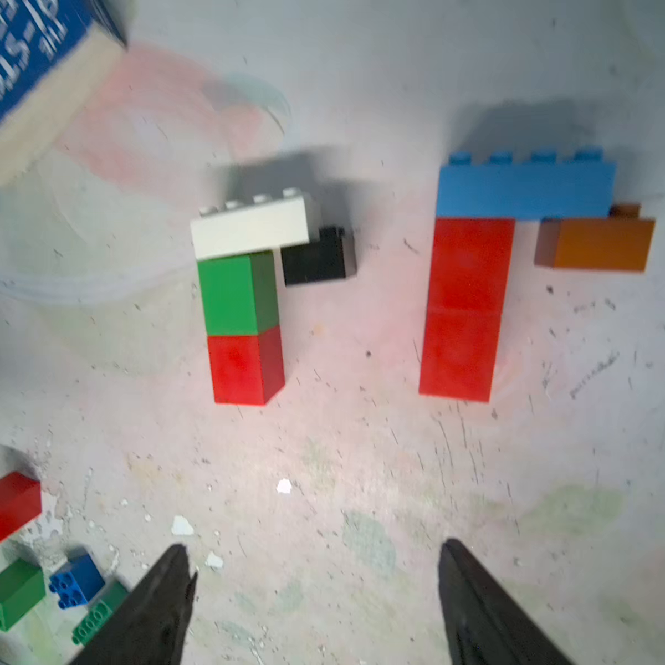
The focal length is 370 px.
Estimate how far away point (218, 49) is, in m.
0.210
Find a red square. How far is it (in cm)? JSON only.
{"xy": [243, 356], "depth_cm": 21.1}
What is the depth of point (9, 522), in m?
0.314
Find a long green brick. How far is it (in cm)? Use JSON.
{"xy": [14, 592], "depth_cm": 34.1}
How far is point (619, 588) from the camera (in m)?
0.210
